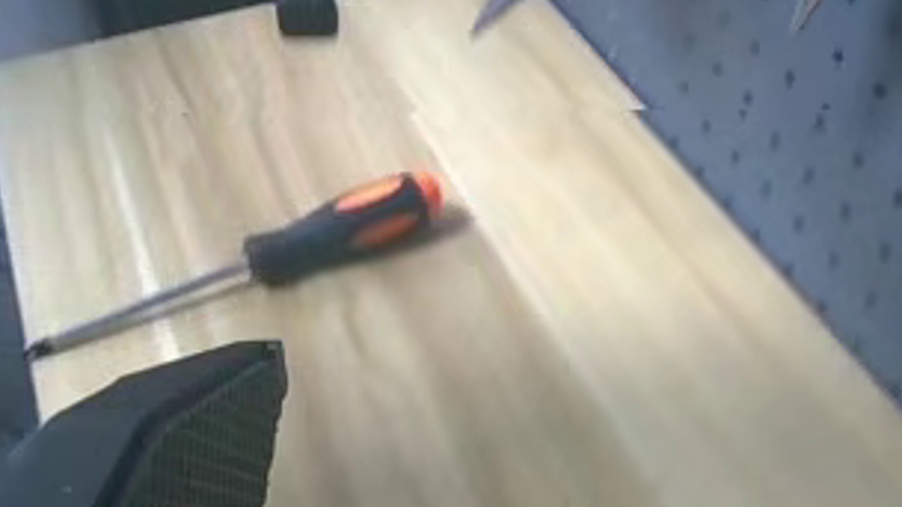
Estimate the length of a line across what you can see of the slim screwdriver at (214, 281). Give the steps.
True span ≈ 17.5 cm
Endpoints: (27, 356), (441, 191)
Span in pixels = √((441 − 27)² + (356 − 191)²) = 446 px
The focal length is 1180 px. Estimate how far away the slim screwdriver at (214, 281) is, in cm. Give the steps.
Distance = focal length × true span / span in pixels = 1180 × 17.5 / 446 = 46.3 cm
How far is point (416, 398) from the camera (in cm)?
42.6
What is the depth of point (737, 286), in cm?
46.5
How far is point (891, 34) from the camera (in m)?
0.36
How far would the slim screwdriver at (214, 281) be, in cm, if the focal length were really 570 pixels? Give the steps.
Distance = focal length × true span / span in pixels = 570 × 17.5 / 446 = 22.4 cm
